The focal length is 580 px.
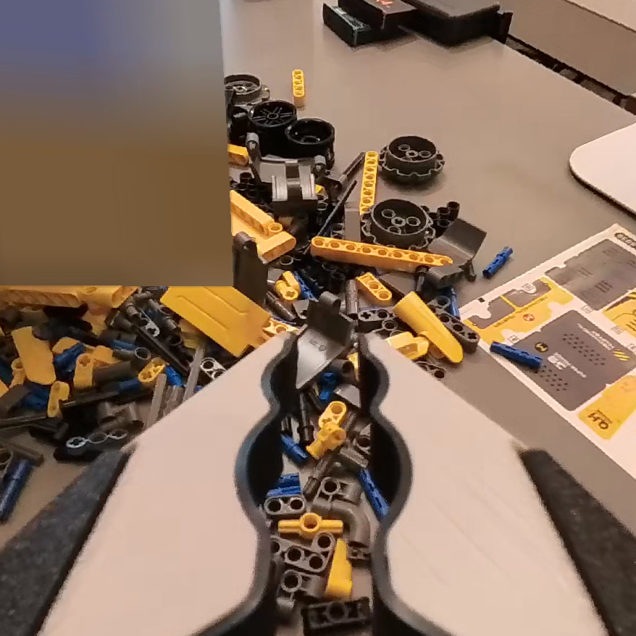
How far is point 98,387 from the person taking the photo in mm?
251

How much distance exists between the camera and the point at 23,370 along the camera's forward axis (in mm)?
254

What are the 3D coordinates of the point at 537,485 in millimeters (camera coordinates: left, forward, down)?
(-34, 85, 26)

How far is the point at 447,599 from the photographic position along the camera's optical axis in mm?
67

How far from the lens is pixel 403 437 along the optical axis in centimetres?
9.7

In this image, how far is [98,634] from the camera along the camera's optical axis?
64 millimetres

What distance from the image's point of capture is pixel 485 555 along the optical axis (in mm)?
73

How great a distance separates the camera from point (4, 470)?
0.219 meters

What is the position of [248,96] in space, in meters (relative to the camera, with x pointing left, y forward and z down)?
(0.045, 0.417, -0.143)

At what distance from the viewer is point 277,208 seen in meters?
0.322

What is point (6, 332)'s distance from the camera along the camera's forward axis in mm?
274

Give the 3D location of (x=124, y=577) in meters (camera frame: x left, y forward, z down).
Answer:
(0.024, 0.071, 0.033)
